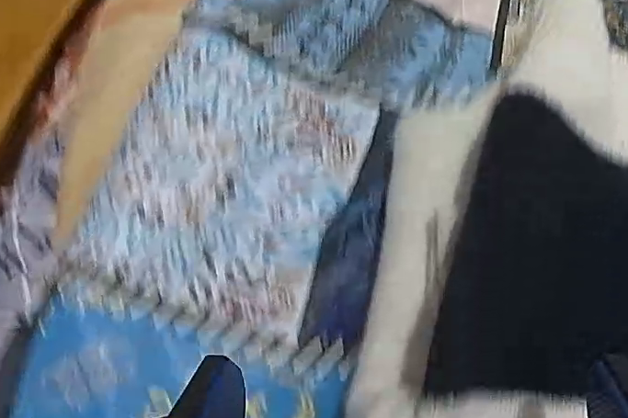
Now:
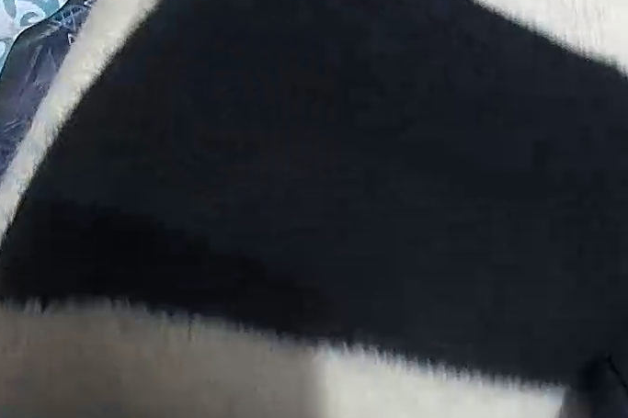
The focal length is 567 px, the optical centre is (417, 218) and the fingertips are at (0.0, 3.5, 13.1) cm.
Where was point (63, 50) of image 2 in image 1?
[365, 233]
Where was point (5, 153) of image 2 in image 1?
[335, 307]
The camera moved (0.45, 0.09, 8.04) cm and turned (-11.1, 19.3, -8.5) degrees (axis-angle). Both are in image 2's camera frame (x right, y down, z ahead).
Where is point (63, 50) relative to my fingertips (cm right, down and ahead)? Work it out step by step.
Same point in image 1: (365, 233)
Lens distortion: too large to triangulate
Depth by eye ≈ 13.7 cm
Right of the camera ≈ -10.3 cm
Down from the camera ≈ -4.9 cm
Offset = (right, down, depth) - fingertips = (-10.3, -4.9, 13.7) - (0.0, 3.5, 13.1) = (-10.3, -8.4, 0.6) cm
Between the fingers? no
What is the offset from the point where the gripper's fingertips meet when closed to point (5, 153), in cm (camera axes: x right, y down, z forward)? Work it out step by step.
Same point in image 1: (335, 307)
Lens distortion: too large to triangulate
Depth by eye ≈ 12.5 cm
Right of the camera ≈ -11.4 cm
Down from the camera ≈ -1.8 cm
Offset = (right, down, depth) - fingertips = (-11.4, -1.8, 12.5) - (0.0, 3.5, 13.1) = (-11.4, -5.3, -0.6) cm
Between the fingers? no
